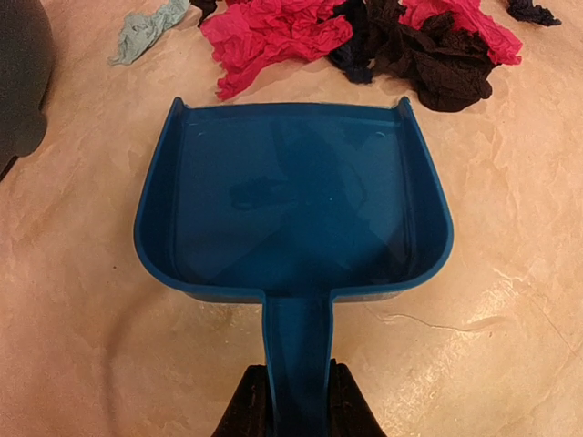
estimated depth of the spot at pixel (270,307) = 9.1 cm
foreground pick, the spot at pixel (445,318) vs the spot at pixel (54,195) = the spot at pixel (445,318)
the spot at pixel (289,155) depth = 15.0 cm
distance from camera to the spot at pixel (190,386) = 13.8 cm
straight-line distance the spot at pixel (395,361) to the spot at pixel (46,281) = 20.2 cm
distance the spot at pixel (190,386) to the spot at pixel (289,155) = 12.3 cm
